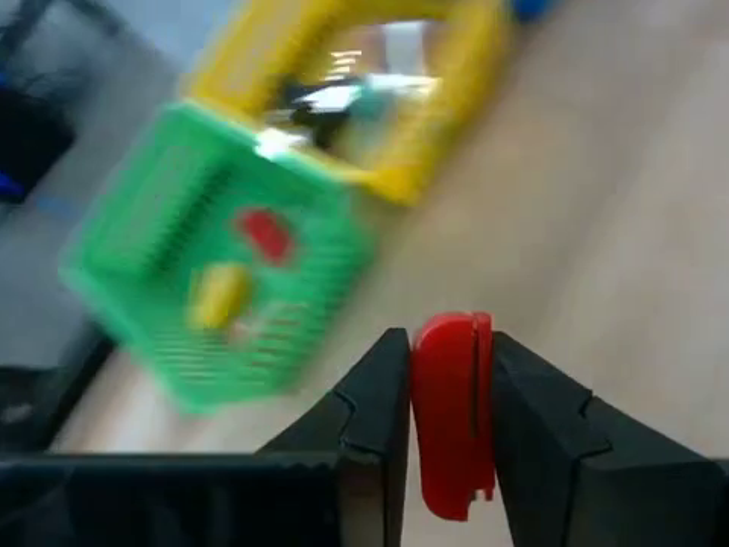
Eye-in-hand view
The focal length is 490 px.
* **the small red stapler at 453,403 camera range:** 9.4 cm
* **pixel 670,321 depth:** 17.6 cm
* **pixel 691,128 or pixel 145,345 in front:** Pixel 691,128
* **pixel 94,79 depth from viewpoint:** 253.5 cm
